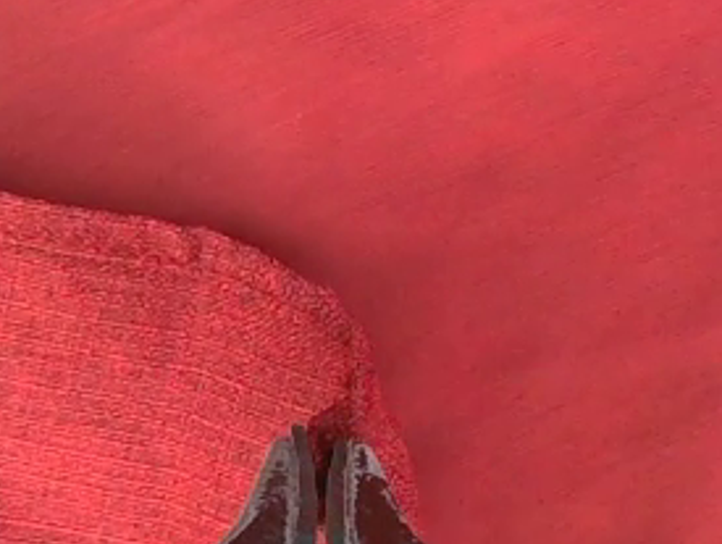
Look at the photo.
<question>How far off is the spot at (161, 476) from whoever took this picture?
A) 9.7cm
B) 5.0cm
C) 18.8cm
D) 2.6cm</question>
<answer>C)</answer>
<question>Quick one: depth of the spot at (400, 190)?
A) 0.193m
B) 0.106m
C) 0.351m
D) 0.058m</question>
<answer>A)</answer>
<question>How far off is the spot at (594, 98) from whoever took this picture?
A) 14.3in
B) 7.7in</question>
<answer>B)</answer>
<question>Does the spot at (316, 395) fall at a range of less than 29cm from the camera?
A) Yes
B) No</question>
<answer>A)</answer>
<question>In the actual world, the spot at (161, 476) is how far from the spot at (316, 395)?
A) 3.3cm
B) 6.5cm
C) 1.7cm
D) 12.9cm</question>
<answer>A)</answer>
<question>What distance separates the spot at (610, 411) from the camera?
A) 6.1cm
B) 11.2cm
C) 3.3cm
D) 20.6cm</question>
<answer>D)</answer>
